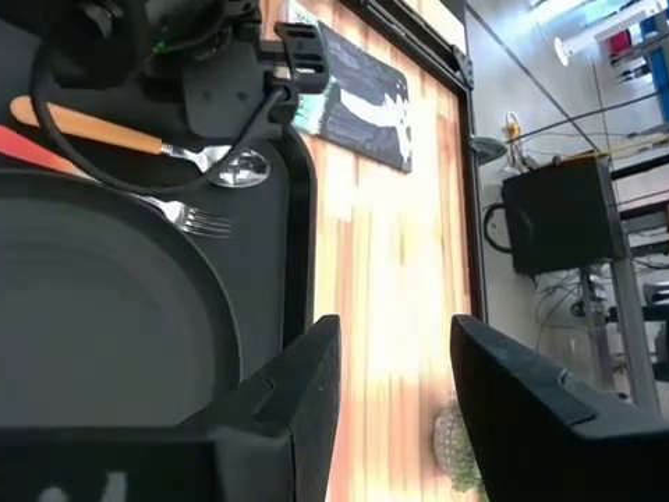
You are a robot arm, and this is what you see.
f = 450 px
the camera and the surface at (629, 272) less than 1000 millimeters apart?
no
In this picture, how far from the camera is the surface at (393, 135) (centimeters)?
61.3 centimeters
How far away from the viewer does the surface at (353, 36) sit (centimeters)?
60.6 centimeters
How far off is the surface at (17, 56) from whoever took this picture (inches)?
12.7 inches
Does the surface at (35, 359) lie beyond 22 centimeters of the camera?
yes
